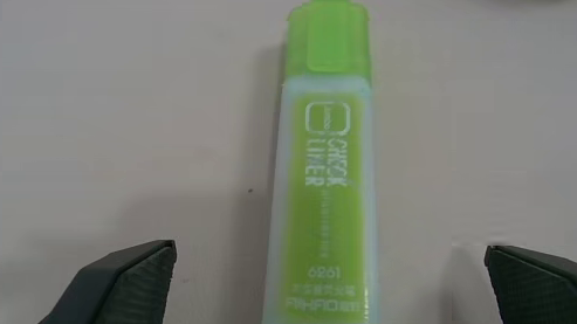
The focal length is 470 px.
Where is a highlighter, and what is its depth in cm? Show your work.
Location: (321, 187)
Endpoints: (273, 184), (373, 184)
Size in the image = 373 - 273 = 100 px
Real size ≈ 2.3 cm
Distance = focal length * real size / size in the image = 470 * 2.3 / 100 = 10.8 cm
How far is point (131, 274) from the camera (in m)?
0.077
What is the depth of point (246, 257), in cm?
11.6
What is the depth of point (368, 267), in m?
0.095
